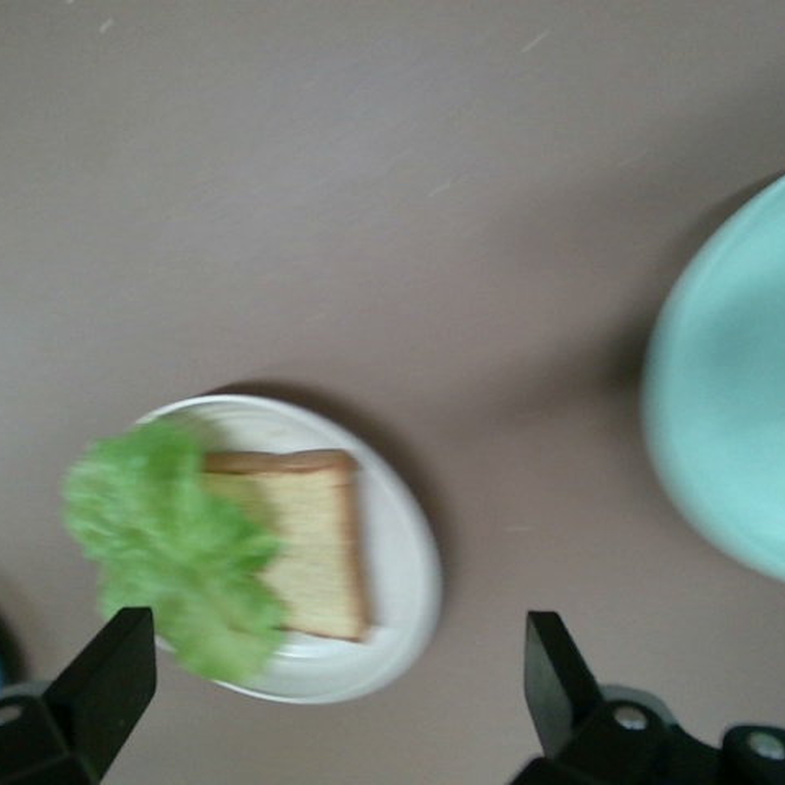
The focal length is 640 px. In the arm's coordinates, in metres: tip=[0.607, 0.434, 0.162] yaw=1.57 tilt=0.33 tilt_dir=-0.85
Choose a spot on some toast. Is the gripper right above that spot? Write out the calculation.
Toast: pixel (298, 491)
Where the gripper would land: (447, 406)
Offset right in the picture: about -0.073 m
Offset up in the picture: about -0.045 m
Picture right, in the arm's axes = (cos(yaw), sin(yaw)) = (cos(1.57), sin(1.57)) = (0.001, 1.000)
Picture up, in the arm's axes = (-sin(yaw), cos(yaw)) = (-1.000, 0.001)
Move = offset right * picture right + offset up * picture up = -0.073 * (0.001, 1.000) + (-0.045) * (-1.000, 0.001) = (0.045, -0.073) m
Target = tip + move = (0.607, 0.434) + (0.045, -0.073) = (0.652, 0.361) m
Length of the move = sqrt(0.045^2 + (-0.073)^2) = 0.086 m
Lined up (within 0.02 m)? 0.086 >= 0.02, so no
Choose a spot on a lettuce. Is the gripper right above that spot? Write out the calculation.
Lettuce: pixel (175, 548)
Where the gripper would land: (447, 406)
Offset right in the picture: about -0.142 m
Offset up in the picture: about -0.081 m
Picture right, in the arm's axes = (cos(yaw), sin(yaw)) = (cos(1.57), sin(1.57)) = (0.001, 1.000)
Picture up, in the arm's axes = (-sin(yaw), cos(yaw)) = (-1.000, 0.001)
Move = offset right * picture right + offset up * picture up = -0.142 * (0.001, 1.000) + (-0.081) * (-1.000, 0.001) = (0.081, -0.142) m
Target = tip + move = (0.607, 0.434) + (0.081, -0.142) = (0.688, 0.292) m
Length of the move = sqrt(0.081^2 + (-0.142)^2) = 0.163 m
Lined up (within 0.02 m)? 0.163 >= 0.02, so no
